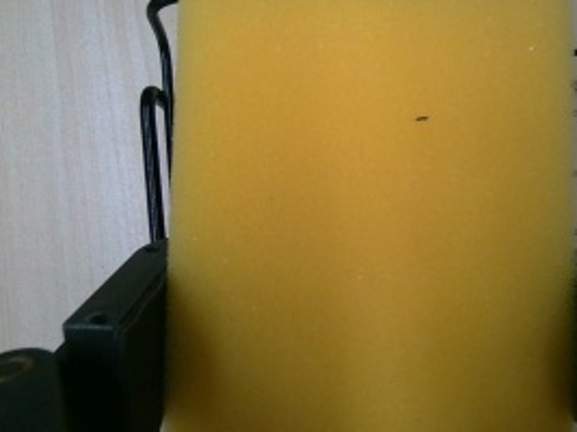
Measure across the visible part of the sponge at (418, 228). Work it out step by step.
True size ≈ 6.9 cm
Edges: (171, 228), (573, 228)
Size in the image = 573 − 171 = 402 px
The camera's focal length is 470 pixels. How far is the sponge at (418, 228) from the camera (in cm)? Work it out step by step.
Depth = focal length × true size ÷ size in the image = 470 × 6.9 ÷ 402 = 8.1 cm
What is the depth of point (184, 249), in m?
0.079
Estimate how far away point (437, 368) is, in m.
0.075
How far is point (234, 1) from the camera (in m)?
0.077
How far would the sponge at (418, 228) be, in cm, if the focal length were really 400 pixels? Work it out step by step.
Depth = focal length × true size ÷ size in the image = 400 × 6.9 ÷ 402 = 6.9 cm
